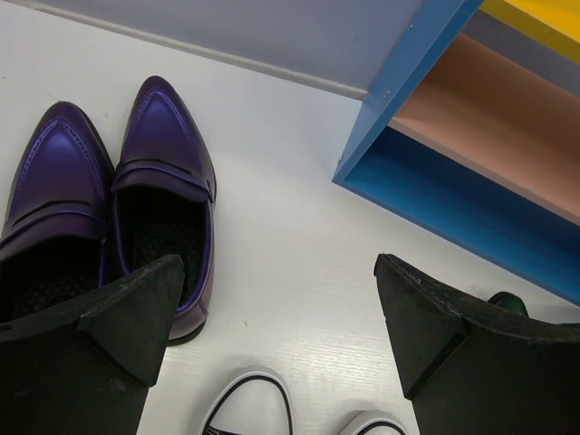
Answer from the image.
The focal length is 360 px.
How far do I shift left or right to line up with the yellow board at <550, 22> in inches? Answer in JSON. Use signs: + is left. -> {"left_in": -7.2}
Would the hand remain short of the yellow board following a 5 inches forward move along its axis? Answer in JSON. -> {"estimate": true}
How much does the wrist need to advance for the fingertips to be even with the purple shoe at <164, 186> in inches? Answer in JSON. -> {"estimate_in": 5.5}
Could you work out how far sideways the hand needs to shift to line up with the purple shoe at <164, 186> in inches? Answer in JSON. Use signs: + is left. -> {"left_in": 4.2}
